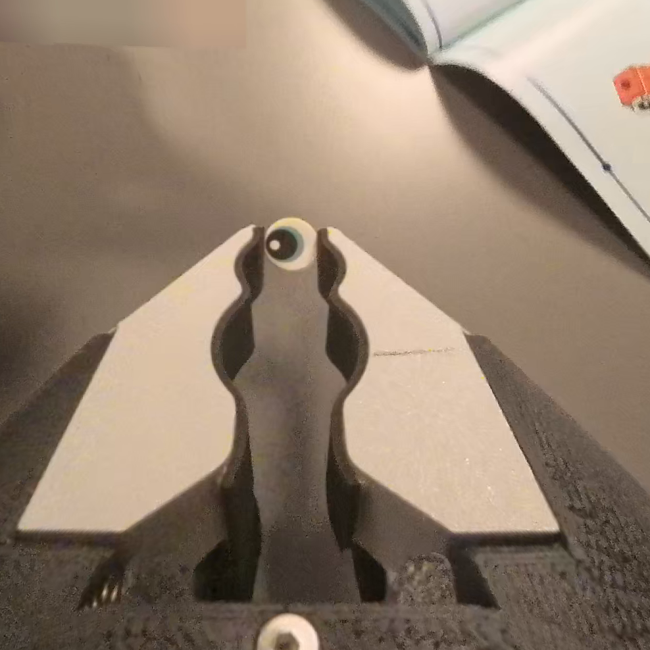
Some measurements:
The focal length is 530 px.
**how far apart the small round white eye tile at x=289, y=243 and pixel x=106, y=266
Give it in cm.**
6.6 centimeters

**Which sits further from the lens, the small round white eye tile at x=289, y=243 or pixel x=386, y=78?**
Pixel x=386, y=78

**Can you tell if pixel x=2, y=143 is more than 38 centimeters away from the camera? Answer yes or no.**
No

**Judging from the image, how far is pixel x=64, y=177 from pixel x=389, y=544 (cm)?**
16.8 centimeters

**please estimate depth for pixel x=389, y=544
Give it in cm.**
7.4 centimeters

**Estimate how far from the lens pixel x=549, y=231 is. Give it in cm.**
18.3 centimeters

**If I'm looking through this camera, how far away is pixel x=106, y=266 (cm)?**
17.1 centimeters

